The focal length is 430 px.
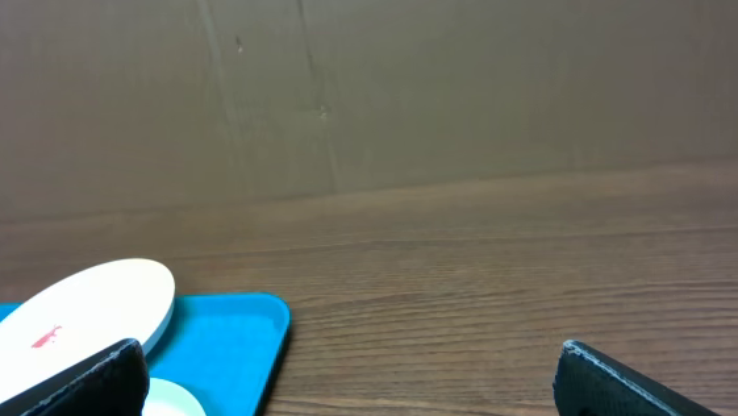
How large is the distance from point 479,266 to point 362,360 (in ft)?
0.511

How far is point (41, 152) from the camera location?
0.704 m

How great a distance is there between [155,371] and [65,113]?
52.5cm

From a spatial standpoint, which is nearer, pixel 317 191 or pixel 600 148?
pixel 600 148

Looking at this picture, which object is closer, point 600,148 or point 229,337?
point 229,337

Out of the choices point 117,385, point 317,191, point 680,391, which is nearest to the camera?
point 117,385

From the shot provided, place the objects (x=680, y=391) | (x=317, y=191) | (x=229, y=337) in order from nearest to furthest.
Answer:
(x=680, y=391) < (x=229, y=337) < (x=317, y=191)

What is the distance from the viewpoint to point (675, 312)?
33.4 centimetres

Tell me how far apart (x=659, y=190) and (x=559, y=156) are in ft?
0.391

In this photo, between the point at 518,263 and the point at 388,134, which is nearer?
the point at 518,263

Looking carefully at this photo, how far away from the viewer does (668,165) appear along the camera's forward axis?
554 mm

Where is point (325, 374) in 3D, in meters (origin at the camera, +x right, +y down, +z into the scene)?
(-0.034, 0.130, 0.331)

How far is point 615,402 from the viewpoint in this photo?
0.249 feet

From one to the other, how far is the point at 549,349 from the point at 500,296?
0.068 metres

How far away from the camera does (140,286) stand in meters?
0.438

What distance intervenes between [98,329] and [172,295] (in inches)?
3.71

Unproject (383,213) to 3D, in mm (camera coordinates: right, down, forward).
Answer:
(18, 8, 563)

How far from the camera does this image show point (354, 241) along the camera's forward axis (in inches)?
19.96

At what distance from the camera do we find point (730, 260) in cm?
37.7

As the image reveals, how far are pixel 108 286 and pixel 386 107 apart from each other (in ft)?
1.312

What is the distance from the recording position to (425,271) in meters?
0.432

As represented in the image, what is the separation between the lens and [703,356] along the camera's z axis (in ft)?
0.971

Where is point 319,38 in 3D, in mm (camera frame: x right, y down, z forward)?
(-66, -222, 556)
